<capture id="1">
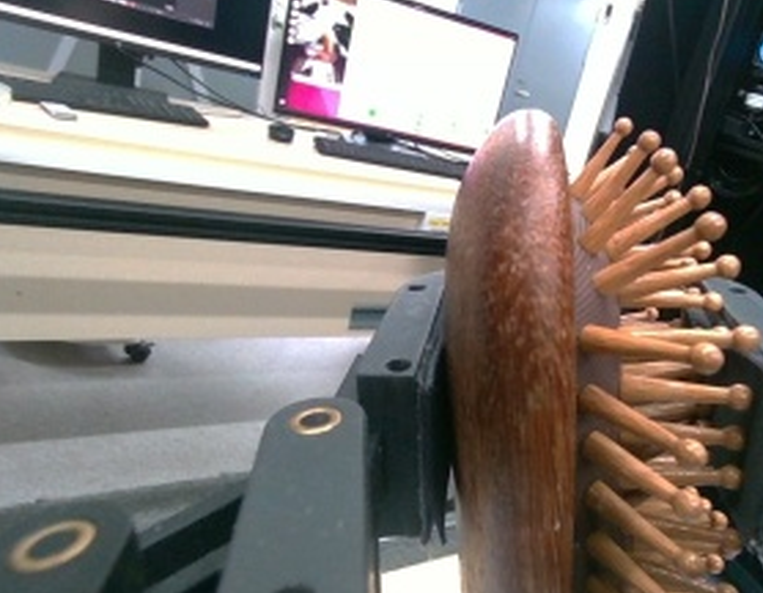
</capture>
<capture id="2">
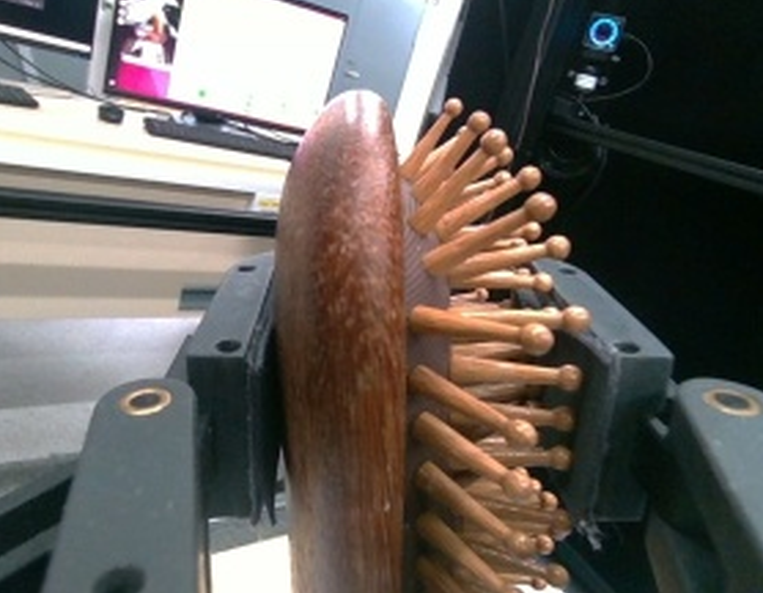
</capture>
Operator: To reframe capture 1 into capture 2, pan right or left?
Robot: right
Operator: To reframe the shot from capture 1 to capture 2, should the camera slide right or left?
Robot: right
